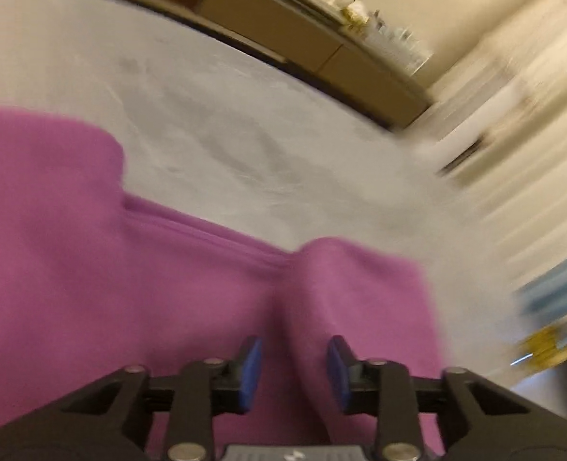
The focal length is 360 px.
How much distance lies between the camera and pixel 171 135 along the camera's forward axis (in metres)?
0.264

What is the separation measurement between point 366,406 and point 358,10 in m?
1.783

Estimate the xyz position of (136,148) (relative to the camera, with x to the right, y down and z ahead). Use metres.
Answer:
(-0.103, -0.059, 0.235)

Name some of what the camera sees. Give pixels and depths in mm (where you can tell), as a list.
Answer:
- purple garment (27,249)
- long low cabinet (307,46): 1328 mm

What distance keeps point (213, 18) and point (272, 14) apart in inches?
8.75

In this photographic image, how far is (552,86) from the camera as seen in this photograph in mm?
1374

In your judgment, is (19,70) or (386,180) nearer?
(19,70)

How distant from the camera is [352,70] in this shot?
1.441 meters

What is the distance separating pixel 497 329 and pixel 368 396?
19.01 inches

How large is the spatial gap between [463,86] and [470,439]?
6.270 feet

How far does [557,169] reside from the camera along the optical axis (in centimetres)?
141.4

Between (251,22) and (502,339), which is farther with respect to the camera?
(251,22)

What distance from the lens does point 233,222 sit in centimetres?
25.1

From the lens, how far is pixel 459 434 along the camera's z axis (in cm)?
6.6

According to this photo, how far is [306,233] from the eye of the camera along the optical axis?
0.968ft

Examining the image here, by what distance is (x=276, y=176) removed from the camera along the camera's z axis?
1.031 feet

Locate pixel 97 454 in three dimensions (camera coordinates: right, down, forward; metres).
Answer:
(-0.037, 0.043, 0.053)

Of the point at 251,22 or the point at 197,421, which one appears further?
the point at 251,22
